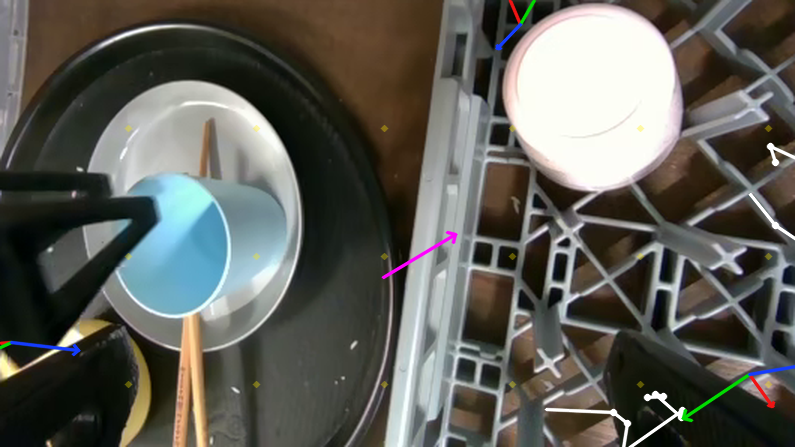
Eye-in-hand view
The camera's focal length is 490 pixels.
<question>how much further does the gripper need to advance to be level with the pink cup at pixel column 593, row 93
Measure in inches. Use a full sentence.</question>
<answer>The remaining forward travel before the fingers are even with the pink cup at pixel column 593, row 93 is 3.8 inches.</answer>
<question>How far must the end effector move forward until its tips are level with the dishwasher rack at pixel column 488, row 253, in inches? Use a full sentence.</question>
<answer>Along where the gripper points, the separation between its tips and the dishwasher rack at pixel column 488, row 253 is 6.3 inches.</answer>
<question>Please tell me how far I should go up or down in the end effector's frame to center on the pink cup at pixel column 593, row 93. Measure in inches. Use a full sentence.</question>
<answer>In the tool frame, the up-or-down offset from the tool line to the pink cup at pixel column 593, row 93 is 1.0 inches up.</answer>
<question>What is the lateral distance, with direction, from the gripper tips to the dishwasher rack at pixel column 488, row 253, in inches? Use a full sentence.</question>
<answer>The lateral shift required before the jaws line up with the dishwasher rack at pixel column 488, row 253 is 2.7 inches to the right.</answer>
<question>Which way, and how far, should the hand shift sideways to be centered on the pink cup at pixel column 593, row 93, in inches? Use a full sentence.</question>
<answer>Measured left/right from the fingertips, the pink cup at pixel column 593, row 93 sits 3.2 inches to the right.</answer>
